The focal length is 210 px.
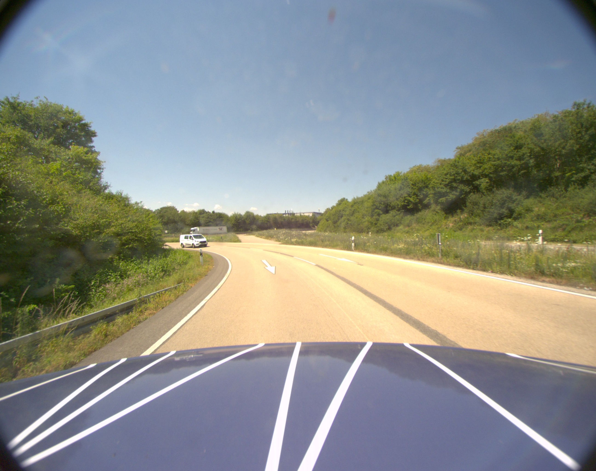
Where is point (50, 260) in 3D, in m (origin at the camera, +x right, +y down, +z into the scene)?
(-7.71, 0.71, 6.49)

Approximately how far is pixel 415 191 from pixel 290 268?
36761mm

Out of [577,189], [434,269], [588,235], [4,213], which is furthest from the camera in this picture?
[577,189]

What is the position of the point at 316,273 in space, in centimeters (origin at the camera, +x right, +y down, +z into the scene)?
(68, 144, 849)

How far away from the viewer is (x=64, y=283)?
628 cm

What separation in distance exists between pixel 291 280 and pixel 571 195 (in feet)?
91.2

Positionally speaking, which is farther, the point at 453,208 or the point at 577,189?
the point at 453,208

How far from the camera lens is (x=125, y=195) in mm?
15987

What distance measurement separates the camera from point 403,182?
4263 cm

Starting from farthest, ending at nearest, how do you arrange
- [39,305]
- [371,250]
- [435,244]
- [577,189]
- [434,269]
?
[577,189], [371,250], [435,244], [434,269], [39,305]

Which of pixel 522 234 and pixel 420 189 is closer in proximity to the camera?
pixel 522 234

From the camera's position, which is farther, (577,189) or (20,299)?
(577,189)

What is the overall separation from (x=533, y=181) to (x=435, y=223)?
11256 millimetres

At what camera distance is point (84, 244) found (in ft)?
24.3

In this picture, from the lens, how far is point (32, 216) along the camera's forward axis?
5814mm

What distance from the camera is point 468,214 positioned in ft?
88.1

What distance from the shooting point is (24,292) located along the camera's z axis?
5.21m

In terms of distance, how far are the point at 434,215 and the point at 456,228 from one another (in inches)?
226

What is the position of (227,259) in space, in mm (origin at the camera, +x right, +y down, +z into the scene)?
(-5289, 1636, 15548)

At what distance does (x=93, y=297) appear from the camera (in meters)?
6.06

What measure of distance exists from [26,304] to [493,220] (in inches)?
1336

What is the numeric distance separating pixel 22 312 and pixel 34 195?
367 centimetres

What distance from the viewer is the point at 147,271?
30.7ft
